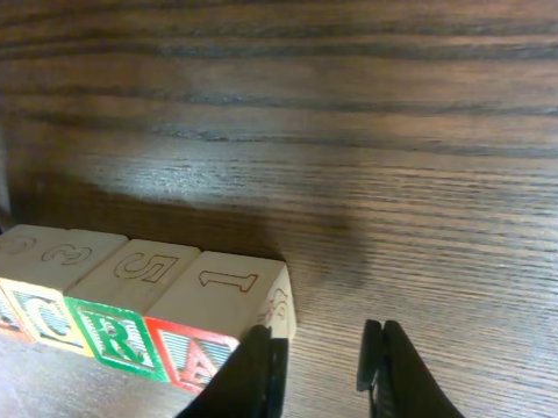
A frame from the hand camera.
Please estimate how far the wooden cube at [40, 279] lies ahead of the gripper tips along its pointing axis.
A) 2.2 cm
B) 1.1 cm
A
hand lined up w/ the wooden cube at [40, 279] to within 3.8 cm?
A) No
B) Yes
A
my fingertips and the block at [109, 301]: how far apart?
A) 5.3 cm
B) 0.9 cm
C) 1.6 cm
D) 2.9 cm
A
